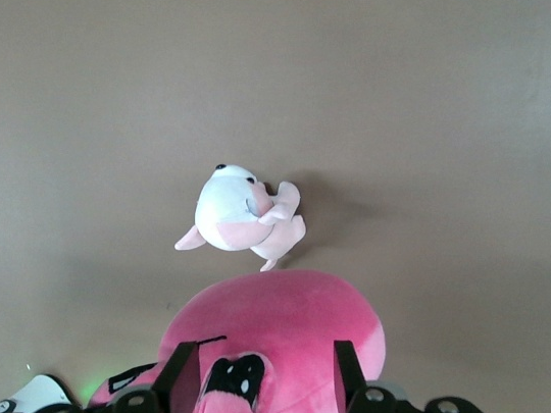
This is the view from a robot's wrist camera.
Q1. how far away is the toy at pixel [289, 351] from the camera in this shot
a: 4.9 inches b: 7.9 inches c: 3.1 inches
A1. b

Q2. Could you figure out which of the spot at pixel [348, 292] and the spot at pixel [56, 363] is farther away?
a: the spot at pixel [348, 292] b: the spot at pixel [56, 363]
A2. b

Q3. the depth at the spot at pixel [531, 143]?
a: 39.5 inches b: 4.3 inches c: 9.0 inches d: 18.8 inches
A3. d

